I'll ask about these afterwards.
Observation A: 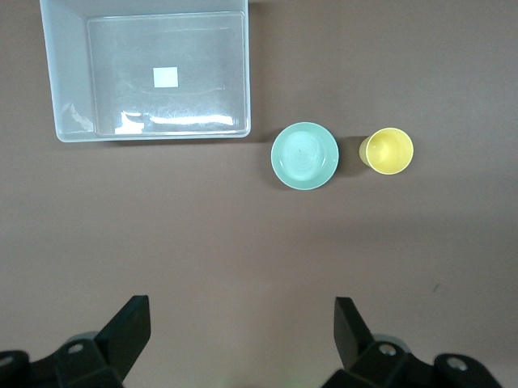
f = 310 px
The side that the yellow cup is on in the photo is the right.
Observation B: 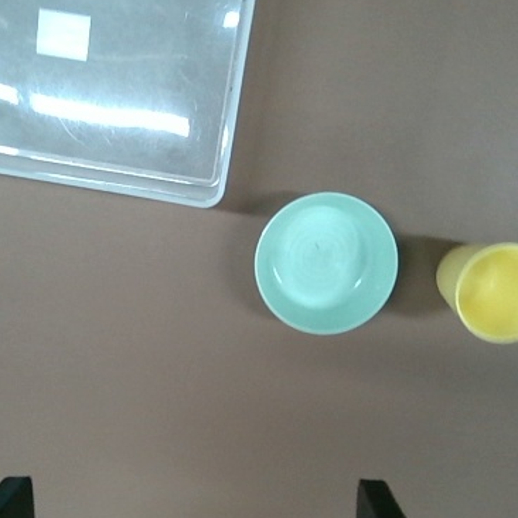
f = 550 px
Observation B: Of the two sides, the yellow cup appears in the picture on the right.
